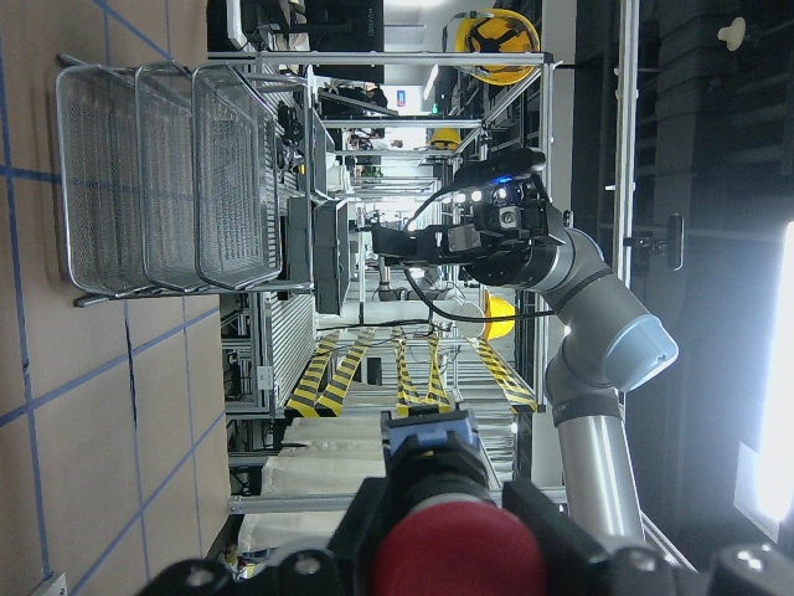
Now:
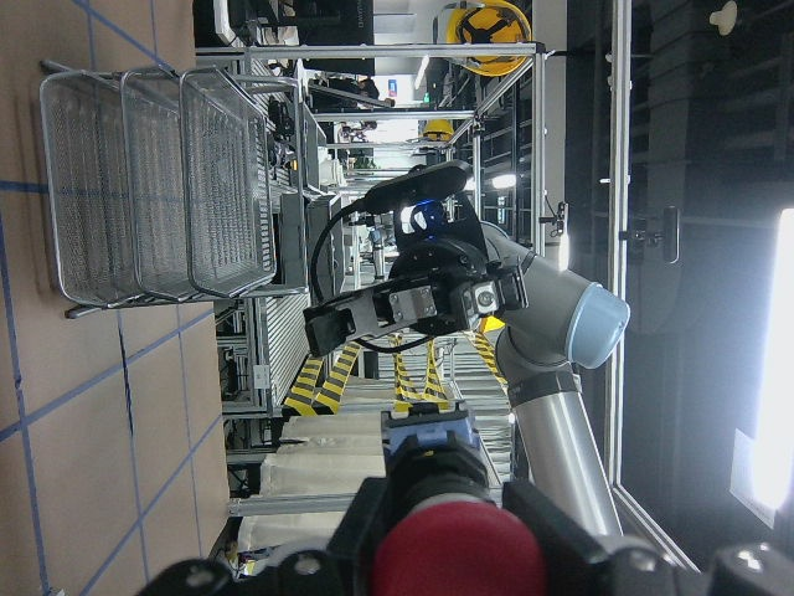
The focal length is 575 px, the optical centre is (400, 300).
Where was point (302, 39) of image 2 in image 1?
[312, 46]
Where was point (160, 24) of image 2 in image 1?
[174, 25]
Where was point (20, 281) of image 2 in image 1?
[31, 267]
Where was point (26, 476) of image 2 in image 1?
[31, 458]
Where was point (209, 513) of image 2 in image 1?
[209, 510]
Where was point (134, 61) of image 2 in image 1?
[148, 58]
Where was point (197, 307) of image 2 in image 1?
[203, 301]
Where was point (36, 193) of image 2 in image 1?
[49, 182]
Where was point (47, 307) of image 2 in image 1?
[56, 294]
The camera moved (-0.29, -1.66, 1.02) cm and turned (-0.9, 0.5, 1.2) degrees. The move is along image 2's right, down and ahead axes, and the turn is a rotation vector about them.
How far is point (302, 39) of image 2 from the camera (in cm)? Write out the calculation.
Match in image 1: (312, 46)
Lens distortion: small
With the camera's turn undone = (312, 46) rotated by (0.9, -0.5, -1.2) degrees = (301, 37)
Shift in y = 37 - 39 = -2 px, too small to triangulate
Depth ~ 228.0 cm
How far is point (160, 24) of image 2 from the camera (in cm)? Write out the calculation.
Match in image 1: (174, 25)
Lens distortion: small
With the camera's turn undone = (174, 25) rotated by (0.9, -0.5, -1.2) degrees = (161, 18)
Shift in y = 18 - 24 = -6 px, too small to triangulate
Depth ~ 101.2 cm
